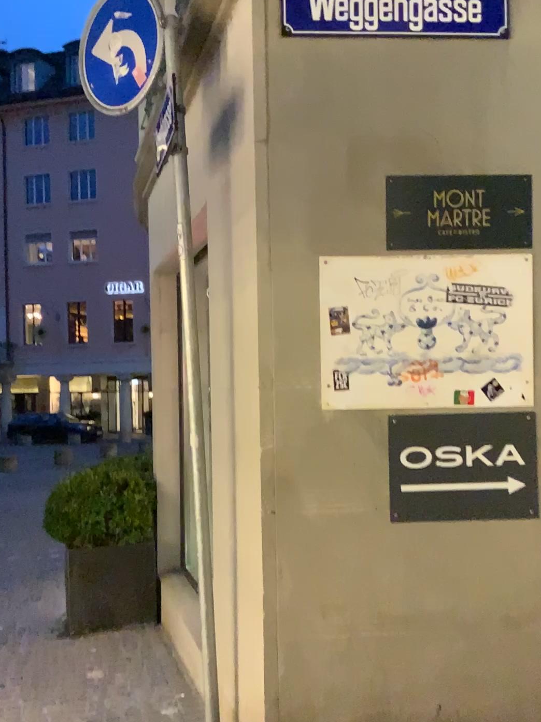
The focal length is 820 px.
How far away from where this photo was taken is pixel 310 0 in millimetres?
3050

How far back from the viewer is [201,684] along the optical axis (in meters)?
3.52

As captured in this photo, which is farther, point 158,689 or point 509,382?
point 158,689

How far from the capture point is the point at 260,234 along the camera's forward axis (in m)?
3.04

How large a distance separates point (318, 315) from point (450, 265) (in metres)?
0.53

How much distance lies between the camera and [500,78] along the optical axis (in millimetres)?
3083

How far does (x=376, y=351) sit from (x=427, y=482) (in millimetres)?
523

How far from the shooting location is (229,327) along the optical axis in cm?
308

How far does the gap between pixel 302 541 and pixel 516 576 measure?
0.81 metres

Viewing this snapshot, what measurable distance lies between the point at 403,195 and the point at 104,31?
5.08 feet

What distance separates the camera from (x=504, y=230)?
306 centimetres

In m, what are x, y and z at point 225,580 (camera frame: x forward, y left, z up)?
(3.22, 0.18, -0.86)

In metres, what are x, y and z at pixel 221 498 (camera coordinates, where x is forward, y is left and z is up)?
(3.22, 0.19, -0.54)

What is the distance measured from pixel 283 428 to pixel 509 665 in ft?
4.01

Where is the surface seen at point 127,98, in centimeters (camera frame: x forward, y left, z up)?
(360, 61, 113)

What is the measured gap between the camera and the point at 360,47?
10.1 feet

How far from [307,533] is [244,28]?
188 centimetres

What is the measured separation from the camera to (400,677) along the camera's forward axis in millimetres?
2995

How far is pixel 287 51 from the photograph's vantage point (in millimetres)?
3058
